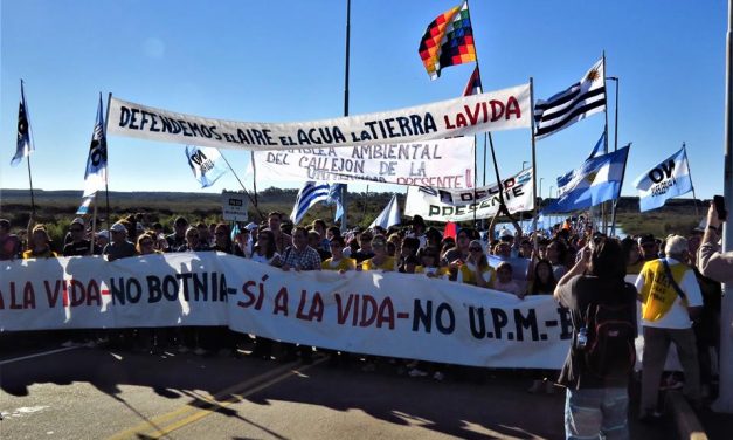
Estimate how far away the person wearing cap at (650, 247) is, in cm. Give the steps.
Edges: (648, 234), (648, 260)
Real size: about 32.1 cm
Size in pixels = 260 - 234 = 26 px
Focal length: about 630 px
Distance = focal length * real size / size in pixels = 630 * 32.1 / 26 = 777.8 cm
